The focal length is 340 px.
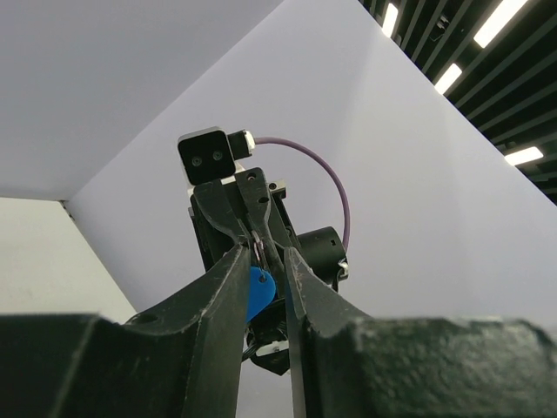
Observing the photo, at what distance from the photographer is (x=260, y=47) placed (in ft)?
2.944

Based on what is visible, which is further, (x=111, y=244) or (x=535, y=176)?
(x=535, y=176)

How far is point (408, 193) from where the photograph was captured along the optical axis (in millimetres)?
820

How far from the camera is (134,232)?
0.932 m

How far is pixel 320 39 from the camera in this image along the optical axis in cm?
87.4

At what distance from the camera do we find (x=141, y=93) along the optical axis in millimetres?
819

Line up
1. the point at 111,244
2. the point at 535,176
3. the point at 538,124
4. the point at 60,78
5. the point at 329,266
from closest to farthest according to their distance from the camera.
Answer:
the point at 329,266
the point at 60,78
the point at 111,244
the point at 538,124
the point at 535,176

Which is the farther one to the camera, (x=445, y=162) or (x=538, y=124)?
(x=538, y=124)

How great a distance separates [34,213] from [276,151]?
0.606 metres

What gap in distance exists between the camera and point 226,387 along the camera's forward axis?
9.1 centimetres

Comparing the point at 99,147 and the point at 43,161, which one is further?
the point at 99,147

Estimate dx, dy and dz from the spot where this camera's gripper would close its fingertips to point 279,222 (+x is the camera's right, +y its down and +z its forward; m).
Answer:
(0.007, -0.010, 0.105)

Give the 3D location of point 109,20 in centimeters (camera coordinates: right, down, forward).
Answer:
(-29.9, -34.3, 60.4)

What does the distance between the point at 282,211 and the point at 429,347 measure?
0.252 meters

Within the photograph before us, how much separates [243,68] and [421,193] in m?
0.558

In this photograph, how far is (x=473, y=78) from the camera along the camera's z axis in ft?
8.614

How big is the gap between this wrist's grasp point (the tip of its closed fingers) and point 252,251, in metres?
0.035

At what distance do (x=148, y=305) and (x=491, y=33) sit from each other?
8.109 ft

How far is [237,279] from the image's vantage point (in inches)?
4.38

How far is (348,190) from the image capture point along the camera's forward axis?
0.844 m

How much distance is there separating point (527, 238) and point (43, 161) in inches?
44.14

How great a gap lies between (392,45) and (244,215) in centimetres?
80.0

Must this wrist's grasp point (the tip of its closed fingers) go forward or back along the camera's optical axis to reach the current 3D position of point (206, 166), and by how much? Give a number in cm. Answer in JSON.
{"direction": "forward", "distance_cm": 13.9}

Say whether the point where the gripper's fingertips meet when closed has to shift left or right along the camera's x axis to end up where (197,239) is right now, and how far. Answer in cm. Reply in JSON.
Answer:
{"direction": "left", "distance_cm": 5.5}

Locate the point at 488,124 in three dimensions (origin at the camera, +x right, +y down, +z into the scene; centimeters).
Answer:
(178.4, -74.6, 284.9)

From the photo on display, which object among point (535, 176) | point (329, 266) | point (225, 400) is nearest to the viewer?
point (225, 400)

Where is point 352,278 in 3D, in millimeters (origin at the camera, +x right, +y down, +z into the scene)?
(185, 159, 831)
